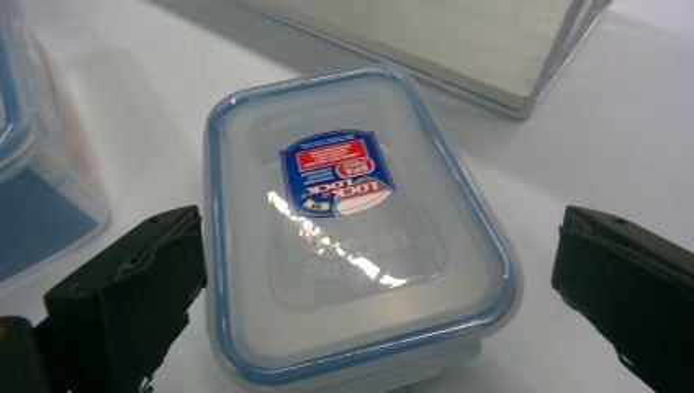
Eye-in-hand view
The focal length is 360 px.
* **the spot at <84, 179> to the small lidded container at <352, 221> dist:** 14.1 cm.
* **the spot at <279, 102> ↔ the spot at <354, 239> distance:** 7.3 cm.
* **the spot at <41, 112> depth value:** 14.9 cm.
